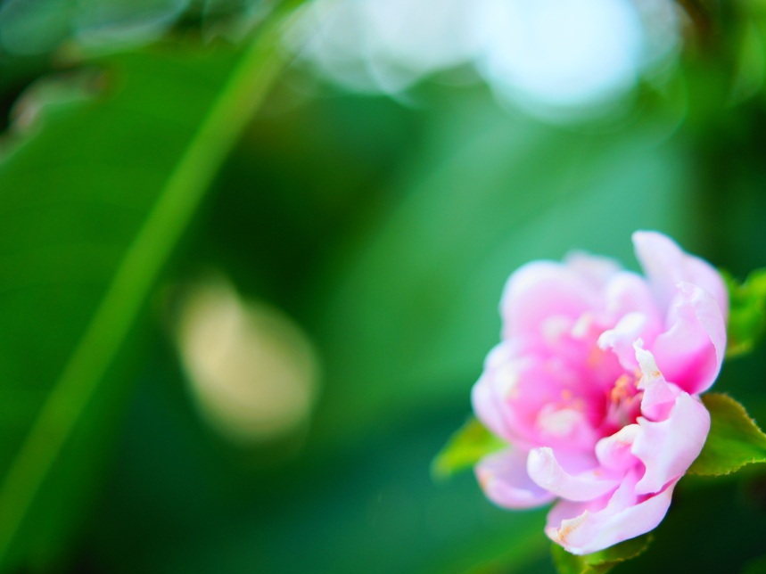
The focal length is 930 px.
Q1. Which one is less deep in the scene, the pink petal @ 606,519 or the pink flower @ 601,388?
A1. the pink petal

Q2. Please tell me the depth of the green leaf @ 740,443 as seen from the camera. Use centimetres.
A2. 16 centimetres

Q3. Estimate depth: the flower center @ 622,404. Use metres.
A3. 0.18 metres

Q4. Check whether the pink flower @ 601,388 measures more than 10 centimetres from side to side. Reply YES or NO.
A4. NO

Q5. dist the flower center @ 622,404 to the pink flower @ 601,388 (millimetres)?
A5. 10 millimetres

